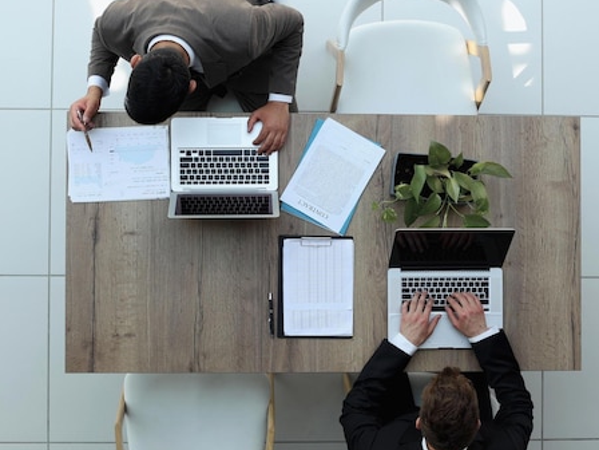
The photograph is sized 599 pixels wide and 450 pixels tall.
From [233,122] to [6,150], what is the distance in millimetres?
1244

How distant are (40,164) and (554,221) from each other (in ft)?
6.57

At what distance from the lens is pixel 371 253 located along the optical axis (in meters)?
2.19

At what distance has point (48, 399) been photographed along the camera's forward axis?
293 cm

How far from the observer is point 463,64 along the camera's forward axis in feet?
8.18

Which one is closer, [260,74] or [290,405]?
[260,74]

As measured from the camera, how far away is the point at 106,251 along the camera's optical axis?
2.19 meters

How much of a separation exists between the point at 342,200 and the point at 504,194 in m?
0.50

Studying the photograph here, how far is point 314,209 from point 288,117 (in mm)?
294

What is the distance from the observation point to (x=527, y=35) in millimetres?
2940

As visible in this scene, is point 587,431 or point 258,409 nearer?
point 258,409

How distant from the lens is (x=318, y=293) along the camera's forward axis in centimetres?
218

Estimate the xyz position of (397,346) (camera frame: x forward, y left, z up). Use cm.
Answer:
(212, -29, -36)

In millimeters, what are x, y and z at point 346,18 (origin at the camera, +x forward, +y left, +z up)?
(2437, -162, 703)

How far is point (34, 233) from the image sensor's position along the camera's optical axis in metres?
2.96

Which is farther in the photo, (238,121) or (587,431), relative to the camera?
(587,431)

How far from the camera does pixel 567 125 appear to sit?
220 cm

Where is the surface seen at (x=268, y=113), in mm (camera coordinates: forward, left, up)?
(2177, 94, 337)

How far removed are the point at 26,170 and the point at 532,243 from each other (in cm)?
200

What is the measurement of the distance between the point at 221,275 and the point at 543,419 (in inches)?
61.4

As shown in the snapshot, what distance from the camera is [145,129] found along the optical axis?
7.23 ft
